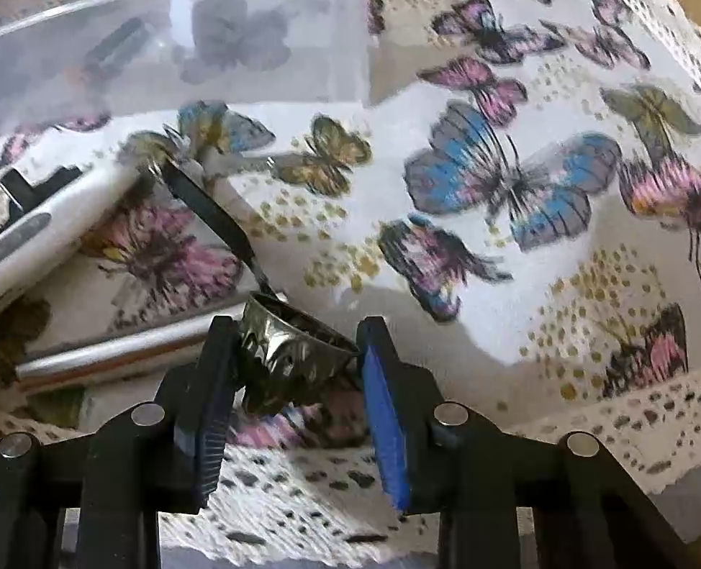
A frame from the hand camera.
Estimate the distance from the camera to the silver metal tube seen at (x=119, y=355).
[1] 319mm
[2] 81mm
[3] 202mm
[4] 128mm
4
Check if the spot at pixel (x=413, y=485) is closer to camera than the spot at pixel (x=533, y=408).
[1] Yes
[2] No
1
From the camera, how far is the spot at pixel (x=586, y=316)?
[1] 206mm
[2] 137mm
2
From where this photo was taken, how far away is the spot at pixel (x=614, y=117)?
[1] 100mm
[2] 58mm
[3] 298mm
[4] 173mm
4
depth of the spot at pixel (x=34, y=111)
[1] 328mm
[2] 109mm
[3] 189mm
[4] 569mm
3
